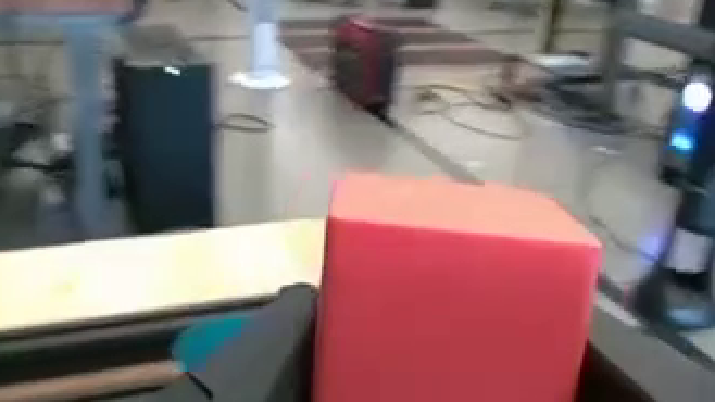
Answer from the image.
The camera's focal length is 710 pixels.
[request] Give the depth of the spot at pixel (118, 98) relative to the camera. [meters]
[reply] 1.99
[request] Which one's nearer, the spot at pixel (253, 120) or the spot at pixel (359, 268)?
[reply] spot at pixel (359, 268)
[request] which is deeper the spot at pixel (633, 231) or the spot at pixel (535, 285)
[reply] spot at pixel (633, 231)
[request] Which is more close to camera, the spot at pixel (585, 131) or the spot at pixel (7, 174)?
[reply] spot at pixel (7, 174)
